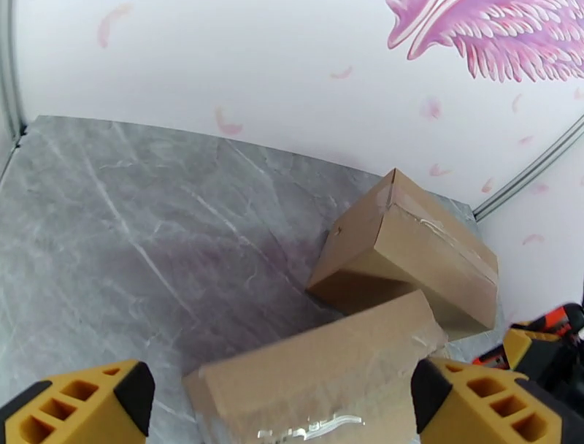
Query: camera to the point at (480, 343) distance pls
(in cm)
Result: About 54.2 cm
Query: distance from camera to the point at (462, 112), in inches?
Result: About 19.4 in
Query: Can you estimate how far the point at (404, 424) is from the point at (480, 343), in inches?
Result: About 18.9 in
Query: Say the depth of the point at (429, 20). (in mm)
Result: About 329 mm
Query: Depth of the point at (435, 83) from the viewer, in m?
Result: About 0.435 m
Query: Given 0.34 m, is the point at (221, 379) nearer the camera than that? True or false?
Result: True
